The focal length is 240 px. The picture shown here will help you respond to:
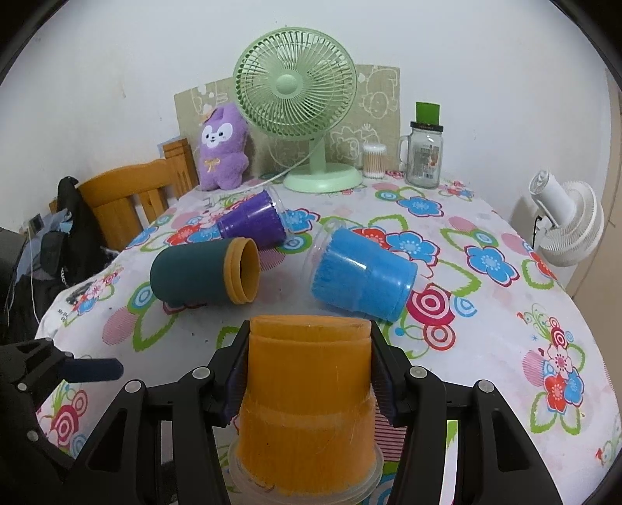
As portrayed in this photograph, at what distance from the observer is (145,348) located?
0.184 m

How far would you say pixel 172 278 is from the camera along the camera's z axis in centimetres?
20.1

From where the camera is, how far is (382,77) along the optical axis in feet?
1.394

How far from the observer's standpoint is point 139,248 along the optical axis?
0.348m

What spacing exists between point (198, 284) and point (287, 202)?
0.267 meters

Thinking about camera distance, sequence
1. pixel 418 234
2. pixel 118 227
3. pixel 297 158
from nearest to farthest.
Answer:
pixel 418 234
pixel 297 158
pixel 118 227

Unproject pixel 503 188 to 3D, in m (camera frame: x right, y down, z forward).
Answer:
(0.610, -0.243, 0.536)

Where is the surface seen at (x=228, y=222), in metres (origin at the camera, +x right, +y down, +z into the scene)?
(-0.094, -0.051, 0.265)

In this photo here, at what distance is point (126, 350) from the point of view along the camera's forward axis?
0.180 m

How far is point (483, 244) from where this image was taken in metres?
0.274

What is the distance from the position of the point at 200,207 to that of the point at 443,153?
620mm

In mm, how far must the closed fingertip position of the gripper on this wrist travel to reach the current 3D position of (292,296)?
103

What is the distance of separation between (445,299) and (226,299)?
207 millimetres

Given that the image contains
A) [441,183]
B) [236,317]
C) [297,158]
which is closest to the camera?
[236,317]

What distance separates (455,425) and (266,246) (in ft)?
0.890

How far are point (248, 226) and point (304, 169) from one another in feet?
1.014

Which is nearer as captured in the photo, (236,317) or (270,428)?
(270,428)

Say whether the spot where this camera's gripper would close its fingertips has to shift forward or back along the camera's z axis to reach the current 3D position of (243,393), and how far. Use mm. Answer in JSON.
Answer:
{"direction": "back", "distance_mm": 45}

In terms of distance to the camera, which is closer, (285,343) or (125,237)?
(285,343)

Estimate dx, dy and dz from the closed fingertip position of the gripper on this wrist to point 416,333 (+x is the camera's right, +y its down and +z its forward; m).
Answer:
(0.089, 0.021, 0.052)

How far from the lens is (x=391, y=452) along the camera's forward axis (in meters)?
0.109

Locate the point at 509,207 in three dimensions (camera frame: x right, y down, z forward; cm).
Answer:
(66.4, -19.3, 56.6)

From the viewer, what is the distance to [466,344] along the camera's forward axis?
0.534 ft

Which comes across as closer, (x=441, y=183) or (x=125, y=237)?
(x=441, y=183)

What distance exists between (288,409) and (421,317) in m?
0.159

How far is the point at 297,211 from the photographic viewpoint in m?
0.387

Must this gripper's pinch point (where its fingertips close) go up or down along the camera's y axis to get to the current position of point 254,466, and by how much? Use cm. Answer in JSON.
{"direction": "down", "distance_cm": 5.0}
